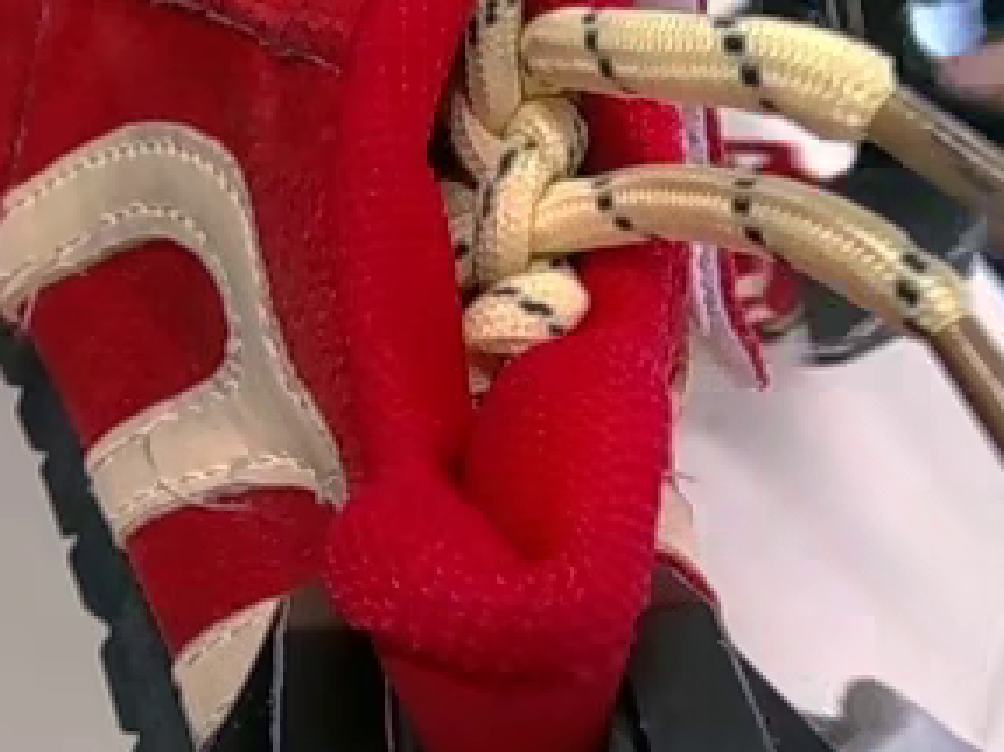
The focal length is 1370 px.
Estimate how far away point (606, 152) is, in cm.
8.9
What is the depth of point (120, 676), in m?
0.113
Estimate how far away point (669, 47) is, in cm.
8.0
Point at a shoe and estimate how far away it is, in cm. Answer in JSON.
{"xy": [358, 351], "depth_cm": 7.9}
